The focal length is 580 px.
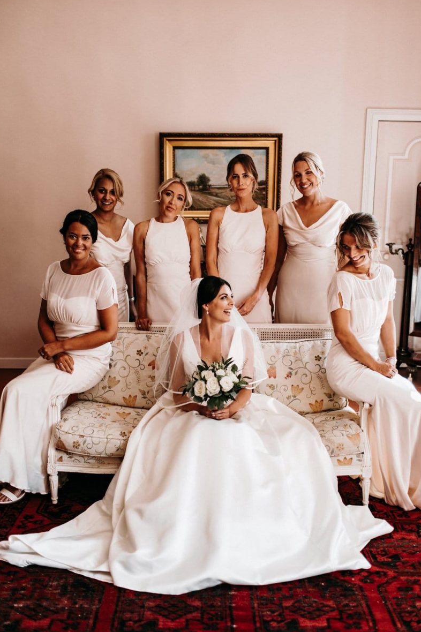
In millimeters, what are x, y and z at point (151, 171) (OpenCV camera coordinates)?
(-652, -1591, 6391)

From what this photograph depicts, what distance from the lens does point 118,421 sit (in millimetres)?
3520

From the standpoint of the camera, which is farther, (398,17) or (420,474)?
(398,17)

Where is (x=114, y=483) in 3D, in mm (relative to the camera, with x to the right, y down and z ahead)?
(-525, 917, 3160)

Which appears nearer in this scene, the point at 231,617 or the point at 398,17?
the point at 231,617

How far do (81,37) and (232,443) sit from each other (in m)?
5.02

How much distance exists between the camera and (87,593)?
260cm

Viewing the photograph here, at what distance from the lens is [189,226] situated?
456 cm

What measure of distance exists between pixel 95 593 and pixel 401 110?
575 centimetres

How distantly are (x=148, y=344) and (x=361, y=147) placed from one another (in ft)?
12.4

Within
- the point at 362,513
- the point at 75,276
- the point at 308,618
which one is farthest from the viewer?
the point at 75,276

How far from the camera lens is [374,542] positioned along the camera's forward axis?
306 cm

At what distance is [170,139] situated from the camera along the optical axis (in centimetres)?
624

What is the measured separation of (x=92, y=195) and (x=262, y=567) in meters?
3.27

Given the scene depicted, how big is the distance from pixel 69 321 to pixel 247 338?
1.21 m

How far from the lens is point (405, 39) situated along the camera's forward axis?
20.5ft

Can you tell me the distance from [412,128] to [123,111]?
3.17 meters

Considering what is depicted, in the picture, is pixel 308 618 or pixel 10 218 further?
pixel 10 218

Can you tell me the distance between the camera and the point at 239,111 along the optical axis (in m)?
6.26

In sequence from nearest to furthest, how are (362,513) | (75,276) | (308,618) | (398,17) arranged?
(308,618) < (362,513) < (75,276) < (398,17)

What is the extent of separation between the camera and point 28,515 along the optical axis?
3.33 m

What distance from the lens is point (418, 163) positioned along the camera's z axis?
646cm

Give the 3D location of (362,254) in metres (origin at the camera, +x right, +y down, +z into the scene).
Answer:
(0.96, -0.39, 3.64)
